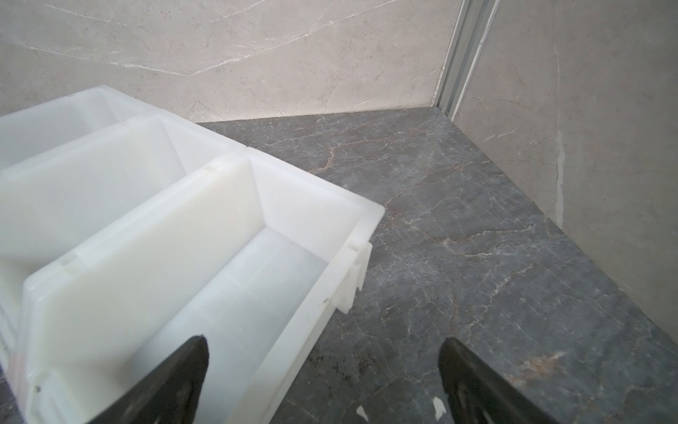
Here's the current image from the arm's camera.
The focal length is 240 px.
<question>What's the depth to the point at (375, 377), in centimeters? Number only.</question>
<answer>15.7</answer>
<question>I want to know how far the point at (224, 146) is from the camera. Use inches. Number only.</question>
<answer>7.8</answer>
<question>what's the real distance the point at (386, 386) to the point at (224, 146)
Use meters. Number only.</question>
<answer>0.204</answer>
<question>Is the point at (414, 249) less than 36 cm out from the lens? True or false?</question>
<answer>True.</answer>
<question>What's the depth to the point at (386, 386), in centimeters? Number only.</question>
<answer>15.4</answer>
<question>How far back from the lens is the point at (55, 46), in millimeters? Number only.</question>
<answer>331</answer>
